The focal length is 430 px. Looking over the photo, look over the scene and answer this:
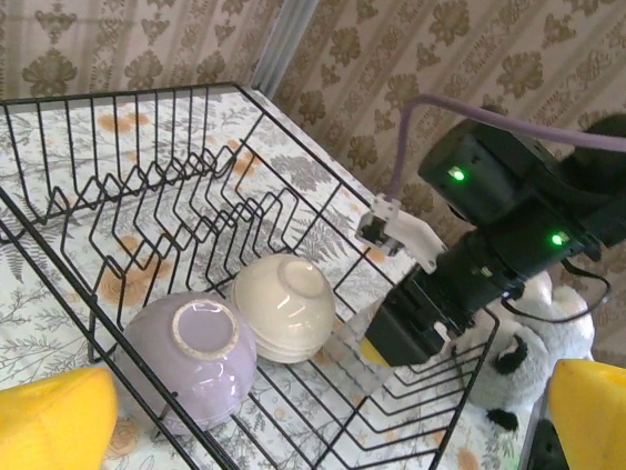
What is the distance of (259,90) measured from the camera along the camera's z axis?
892 mm

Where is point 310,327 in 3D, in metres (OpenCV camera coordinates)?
(-0.002, 0.085, 0.402)

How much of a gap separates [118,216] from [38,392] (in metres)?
0.44

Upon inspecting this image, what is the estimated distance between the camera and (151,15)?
60.3 centimetres

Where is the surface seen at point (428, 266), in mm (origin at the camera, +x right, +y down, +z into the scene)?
(94, 25, 350)

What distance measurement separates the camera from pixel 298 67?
85.8 cm

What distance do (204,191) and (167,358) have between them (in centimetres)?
30.7

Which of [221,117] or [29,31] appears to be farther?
[221,117]

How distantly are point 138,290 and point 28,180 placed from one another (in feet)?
0.57

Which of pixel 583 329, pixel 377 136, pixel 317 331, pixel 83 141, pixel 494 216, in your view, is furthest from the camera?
pixel 377 136

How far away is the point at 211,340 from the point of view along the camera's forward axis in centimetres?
32.7

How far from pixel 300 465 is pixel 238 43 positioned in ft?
2.26

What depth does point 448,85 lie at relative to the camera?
70.5 centimetres

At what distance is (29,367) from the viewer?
342mm

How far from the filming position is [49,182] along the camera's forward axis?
46.0 cm

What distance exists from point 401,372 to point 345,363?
0.10 meters

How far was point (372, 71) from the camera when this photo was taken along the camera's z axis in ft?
2.54

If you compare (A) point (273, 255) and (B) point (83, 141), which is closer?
(A) point (273, 255)

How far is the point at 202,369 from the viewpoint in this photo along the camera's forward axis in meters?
0.31

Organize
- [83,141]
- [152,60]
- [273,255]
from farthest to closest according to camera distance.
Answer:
[152,60]
[83,141]
[273,255]

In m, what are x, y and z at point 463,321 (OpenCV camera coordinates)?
(0.119, 0.069, 0.341)

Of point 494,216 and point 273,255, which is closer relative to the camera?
point 494,216

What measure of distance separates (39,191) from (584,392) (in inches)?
20.10
